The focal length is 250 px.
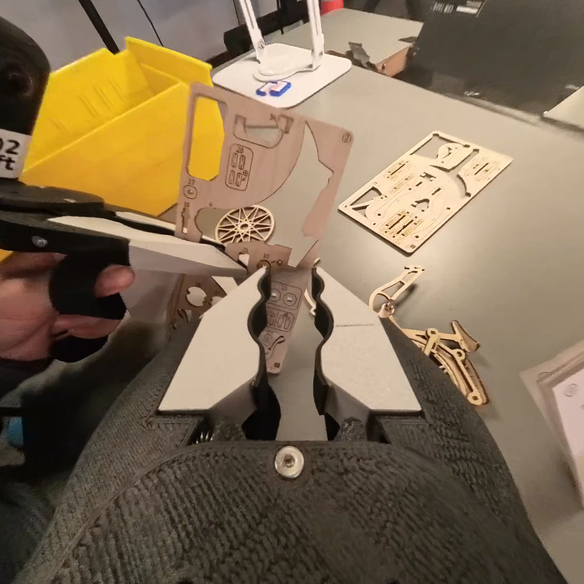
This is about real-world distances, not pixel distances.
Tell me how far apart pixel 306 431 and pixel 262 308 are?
11.1 cm

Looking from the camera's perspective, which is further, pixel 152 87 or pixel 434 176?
pixel 152 87

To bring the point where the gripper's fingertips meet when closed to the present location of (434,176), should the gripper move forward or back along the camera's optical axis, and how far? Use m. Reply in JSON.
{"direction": "forward", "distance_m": 0.106}

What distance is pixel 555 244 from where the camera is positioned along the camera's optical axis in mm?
205

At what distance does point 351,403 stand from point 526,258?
232 mm

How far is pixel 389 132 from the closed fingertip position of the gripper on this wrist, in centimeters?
27.3

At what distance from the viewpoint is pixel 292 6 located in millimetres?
1168

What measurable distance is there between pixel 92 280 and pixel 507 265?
0.295 m

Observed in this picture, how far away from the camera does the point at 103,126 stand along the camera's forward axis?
0.209 m

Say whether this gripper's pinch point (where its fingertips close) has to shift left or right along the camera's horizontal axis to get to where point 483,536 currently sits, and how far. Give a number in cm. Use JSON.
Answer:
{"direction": "right", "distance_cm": 3.2}

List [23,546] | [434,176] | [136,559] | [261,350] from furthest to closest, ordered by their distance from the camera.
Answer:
1. [434,176]
2. [23,546]
3. [261,350]
4. [136,559]

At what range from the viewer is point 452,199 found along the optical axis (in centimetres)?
24.2

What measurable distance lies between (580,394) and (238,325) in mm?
156

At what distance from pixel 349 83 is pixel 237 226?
31.6 centimetres

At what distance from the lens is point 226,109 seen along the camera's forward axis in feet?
0.430

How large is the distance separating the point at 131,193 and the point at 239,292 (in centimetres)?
23.4

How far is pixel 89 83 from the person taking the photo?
321 millimetres

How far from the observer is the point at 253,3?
6.149ft

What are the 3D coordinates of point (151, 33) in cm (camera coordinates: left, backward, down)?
(107.4, -187.9, -198.1)

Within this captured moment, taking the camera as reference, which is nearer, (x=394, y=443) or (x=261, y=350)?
(x=394, y=443)

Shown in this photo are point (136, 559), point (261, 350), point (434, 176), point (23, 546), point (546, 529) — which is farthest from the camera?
point (434, 176)

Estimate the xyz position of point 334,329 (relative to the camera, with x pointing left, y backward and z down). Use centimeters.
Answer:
(-1.6, -9.0, 1.4)

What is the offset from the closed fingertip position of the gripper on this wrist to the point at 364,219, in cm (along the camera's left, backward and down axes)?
(-7.3, -9.3, -6.0)

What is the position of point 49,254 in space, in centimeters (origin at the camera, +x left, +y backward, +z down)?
(14.8, -15.0, -2.3)

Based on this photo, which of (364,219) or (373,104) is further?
(373,104)

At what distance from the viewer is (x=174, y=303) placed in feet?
0.547

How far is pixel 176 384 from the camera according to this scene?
0.230 ft
